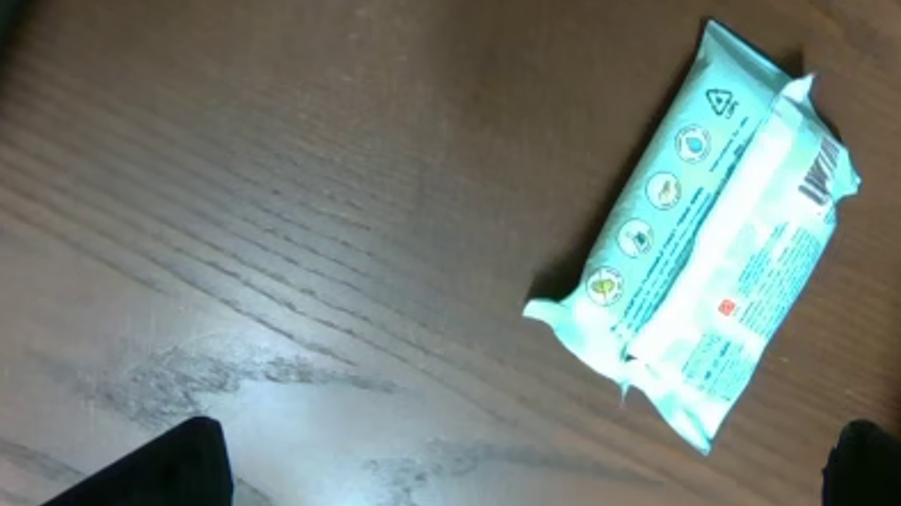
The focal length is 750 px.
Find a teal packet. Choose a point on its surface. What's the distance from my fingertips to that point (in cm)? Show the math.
Where the fingertips would meet: at (514, 461), depth ≈ 9.5 cm
Teal packet: at (723, 220), depth ≈ 25.3 cm
Ahead = object depth - fingertip depth = 25.3 - 9.5 = 15.8 cm
Right of the fingertips ≈ 7.0 cm
Down from the fingertips ≈ -2.6 cm
Straight-line distance = √(ahead² + right² + down²) = √(15.8² + 7.0² + (-2.6)²) = 17.5 cm
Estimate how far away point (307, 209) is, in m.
0.26
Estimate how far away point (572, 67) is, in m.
0.27
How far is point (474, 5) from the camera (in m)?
0.26
